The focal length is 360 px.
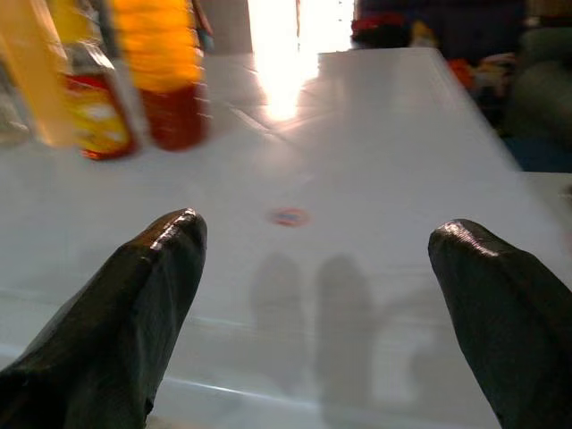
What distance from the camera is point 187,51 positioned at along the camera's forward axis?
331 mm

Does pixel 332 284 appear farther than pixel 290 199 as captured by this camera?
No

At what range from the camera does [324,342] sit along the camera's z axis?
17.7 cm

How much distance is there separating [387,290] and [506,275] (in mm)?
131

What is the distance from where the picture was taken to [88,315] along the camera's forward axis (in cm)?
5.9

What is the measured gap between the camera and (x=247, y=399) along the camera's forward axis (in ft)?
0.520

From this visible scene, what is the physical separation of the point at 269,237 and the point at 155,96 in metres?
0.195

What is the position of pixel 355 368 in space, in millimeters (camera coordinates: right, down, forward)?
(31, 73, 165)

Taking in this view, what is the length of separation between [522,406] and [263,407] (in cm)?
11.5

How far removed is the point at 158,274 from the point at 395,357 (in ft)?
0.437

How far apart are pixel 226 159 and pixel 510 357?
0.303 meters

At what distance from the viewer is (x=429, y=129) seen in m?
0.380

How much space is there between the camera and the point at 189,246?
0.089 meters

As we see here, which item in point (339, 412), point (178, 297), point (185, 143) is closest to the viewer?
point (178, 297)

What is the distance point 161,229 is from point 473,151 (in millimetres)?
322

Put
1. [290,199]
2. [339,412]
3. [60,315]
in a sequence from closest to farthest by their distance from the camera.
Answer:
[60,315] → [339,412] → [290,199]

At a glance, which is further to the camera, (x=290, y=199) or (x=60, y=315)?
(x=290, y=199)

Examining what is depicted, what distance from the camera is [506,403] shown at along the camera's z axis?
7.2 cm

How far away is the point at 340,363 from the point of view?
0.551ft

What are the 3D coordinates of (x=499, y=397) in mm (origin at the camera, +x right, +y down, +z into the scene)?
(44, 39, 74)

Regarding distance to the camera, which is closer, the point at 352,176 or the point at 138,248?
the point at 138,248

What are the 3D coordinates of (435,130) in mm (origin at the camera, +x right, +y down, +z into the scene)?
(155, -83, 377)

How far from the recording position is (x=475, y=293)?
0.261ft
